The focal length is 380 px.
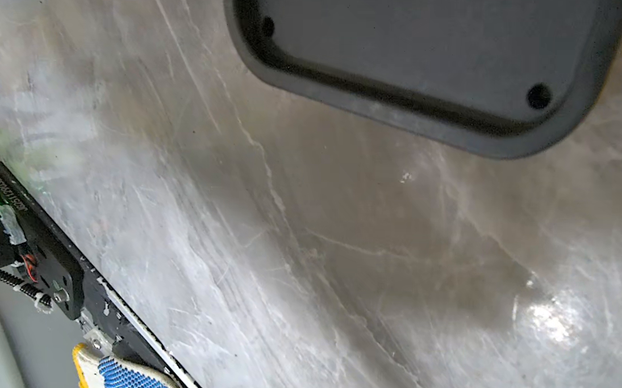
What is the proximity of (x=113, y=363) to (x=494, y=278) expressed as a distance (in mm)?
368

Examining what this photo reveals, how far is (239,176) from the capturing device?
0.205 metres

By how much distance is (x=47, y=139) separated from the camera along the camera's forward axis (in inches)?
13.24

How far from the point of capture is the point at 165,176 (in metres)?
0.248

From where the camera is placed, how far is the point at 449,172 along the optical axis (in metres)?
0.128

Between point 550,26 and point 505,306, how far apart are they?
0.305ft

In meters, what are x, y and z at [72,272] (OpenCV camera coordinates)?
(-0.200, 0.066, 0.379)

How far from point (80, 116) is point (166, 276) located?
110 mm

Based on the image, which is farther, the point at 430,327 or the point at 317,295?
the point at 317,295

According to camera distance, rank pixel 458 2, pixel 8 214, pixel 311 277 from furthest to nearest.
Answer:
pixel 8 214
pixel 311 277
pixel 458 2

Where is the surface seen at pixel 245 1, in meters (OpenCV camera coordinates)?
(-0.016, -0.049, 0.117)

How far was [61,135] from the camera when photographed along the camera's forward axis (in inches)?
12.60

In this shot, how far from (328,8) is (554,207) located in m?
0.085

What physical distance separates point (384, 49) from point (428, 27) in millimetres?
12

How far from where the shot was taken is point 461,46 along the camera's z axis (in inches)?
3.20

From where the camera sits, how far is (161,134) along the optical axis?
0.237 m

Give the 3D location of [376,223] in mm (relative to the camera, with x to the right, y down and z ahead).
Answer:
(28, 11, 155)

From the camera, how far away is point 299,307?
204mm

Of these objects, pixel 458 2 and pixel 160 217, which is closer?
pixel 458 2

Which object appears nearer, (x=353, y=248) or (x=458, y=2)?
(x=458, y=2)

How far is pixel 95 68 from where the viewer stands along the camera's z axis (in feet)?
0.854

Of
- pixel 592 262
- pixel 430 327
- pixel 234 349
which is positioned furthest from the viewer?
pixel 234 349

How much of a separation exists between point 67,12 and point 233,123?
134mm
